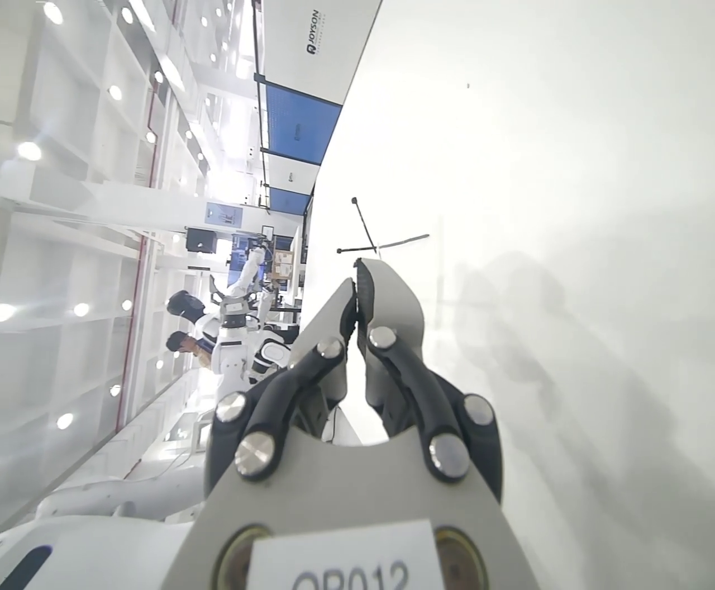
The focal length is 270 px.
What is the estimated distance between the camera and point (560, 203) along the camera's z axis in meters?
0.104

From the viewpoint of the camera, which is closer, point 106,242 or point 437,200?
point 437,200

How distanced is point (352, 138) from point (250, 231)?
18.916ft

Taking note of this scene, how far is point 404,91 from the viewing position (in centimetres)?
26.1

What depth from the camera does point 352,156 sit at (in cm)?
42.6

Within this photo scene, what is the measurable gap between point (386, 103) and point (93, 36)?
7.904 m

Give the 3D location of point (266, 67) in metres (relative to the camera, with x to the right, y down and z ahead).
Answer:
(-1.003, -2.228, 2.610)

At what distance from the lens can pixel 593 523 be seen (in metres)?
0.081

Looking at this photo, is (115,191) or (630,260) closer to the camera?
(630,260)

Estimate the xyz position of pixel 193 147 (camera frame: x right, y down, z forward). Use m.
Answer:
(-4.297, -3.396, 6.321)

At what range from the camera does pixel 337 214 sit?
503 millimetres

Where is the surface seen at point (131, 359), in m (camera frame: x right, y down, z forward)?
(-5.259, 1.791, 5.617)

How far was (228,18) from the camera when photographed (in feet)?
18.538

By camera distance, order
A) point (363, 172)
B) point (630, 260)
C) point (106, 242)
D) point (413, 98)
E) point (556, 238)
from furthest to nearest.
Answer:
point (106, 242)
point (363, 172)
point (413, 98)
point (556, 238)
point (630, 260)

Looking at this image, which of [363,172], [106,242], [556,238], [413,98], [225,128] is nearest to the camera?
[556,238]

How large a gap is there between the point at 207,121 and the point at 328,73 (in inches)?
197.38

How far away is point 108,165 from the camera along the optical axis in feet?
17.157

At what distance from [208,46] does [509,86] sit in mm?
8434

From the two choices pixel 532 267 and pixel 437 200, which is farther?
pixel 437 200

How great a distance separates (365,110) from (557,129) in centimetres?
34.1

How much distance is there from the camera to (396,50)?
285 mm

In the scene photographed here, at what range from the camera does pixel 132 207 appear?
4.684 meters

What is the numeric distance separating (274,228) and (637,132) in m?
6.212
